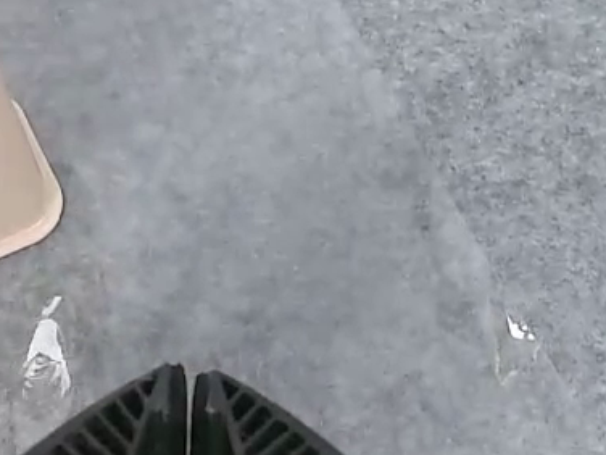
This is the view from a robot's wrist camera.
(1) Estimate, in the real 3D scene, the distance from the surface at (344,121) to the surface at (42,13). Report lengths in centimeters. Return JSON.
Solution: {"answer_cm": 14.3}
(2) Now find how far the surface at (400,75) is from the surface at (287,126). Report lengths in centimeters. Return JSON.
Solution: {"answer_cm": 5.7}
(3) Please report the distance between the lens and the surface at (57,8). Report lengths in centimeters. Return JSON.
Solution: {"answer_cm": 32.5}
(4) Estimate the camera's range to the surface at (42,13). Report lengths in centimeters. Return JSON.
Solution: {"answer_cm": 32.3}
